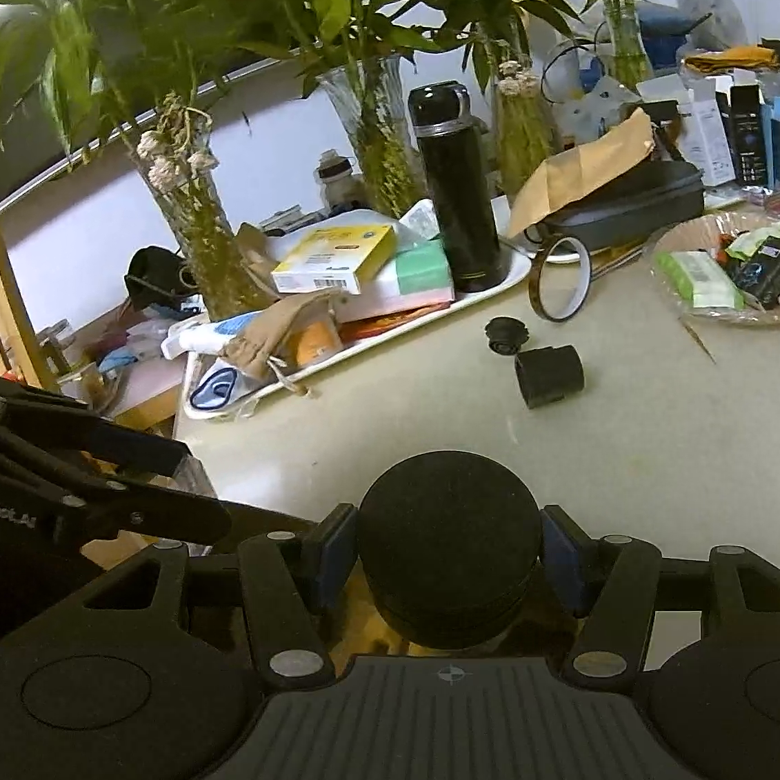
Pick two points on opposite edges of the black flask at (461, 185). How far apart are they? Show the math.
Physical size ≈ 6.2 cm
Edges: (430, 194), (485, 180)
Size in the image = √((485 - 430)² + (194 - 180)²) = 57 px
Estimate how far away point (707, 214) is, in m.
0.592
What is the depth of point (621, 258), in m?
0.571
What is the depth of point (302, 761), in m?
0.040
